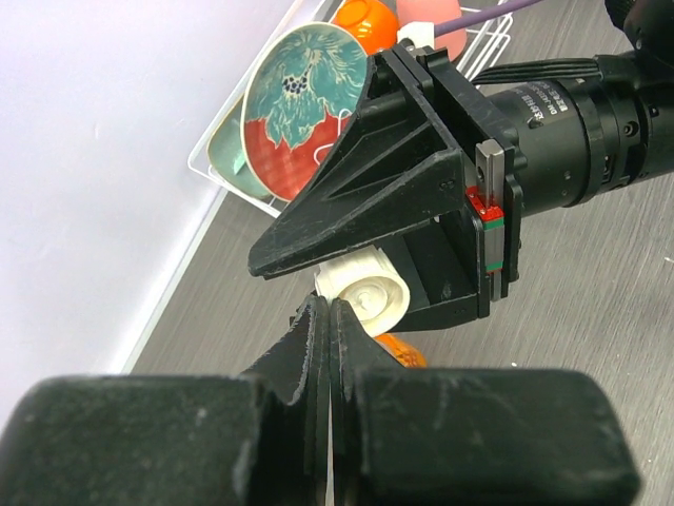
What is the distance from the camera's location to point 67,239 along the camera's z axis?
0.561 metres

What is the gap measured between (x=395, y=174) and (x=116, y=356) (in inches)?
26.84

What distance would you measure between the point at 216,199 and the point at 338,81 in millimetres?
306

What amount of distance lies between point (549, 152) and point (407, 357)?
30.1 centimetres

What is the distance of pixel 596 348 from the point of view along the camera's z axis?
414 mm

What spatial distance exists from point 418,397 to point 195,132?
70.5 centimetres

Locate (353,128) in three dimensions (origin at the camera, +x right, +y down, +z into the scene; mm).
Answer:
(6, -52, 168)

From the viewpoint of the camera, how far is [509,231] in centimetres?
15.2

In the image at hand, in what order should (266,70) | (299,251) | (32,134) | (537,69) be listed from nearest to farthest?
(299,251) → (537,69) → (266,70) → (32,134)

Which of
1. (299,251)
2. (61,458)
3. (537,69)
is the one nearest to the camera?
(61,458)

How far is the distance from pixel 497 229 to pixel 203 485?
14.0cm

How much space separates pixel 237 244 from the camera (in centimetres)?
66.0

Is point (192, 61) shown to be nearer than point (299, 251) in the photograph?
No

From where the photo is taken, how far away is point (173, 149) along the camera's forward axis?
2.108 ft

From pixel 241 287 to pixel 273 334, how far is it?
97mm

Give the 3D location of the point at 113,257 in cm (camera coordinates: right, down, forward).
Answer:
(-34.0, 0.4, 62.1)

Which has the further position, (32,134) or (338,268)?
(32,134)

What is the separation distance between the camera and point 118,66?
542 mm

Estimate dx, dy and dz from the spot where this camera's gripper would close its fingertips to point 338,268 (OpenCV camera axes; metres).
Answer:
(0.004, -0.013, 0.003)

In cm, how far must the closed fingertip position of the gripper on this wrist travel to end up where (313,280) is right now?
43.1

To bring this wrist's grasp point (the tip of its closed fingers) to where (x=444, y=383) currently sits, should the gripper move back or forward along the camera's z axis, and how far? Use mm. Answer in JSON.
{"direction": "back", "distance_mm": 115}

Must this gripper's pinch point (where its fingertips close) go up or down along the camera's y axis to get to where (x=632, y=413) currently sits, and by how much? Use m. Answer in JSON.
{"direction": "down", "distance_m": 0.131}

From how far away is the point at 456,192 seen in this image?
133 millimetres

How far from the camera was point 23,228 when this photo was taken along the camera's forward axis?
515 millimetres

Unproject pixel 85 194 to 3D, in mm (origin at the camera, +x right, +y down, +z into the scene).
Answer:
(-345, -83, 561)

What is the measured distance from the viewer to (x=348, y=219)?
138 millimetres
